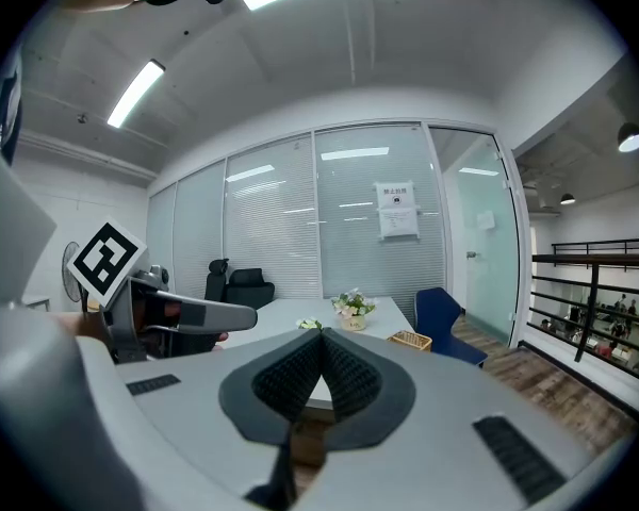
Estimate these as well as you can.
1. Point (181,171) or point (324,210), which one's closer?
point (324,210)
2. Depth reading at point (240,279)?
4.5 feet
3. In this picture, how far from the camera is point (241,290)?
4.4 feet
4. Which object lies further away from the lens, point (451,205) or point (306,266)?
point (451,205)
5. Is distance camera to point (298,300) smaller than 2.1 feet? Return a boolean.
false
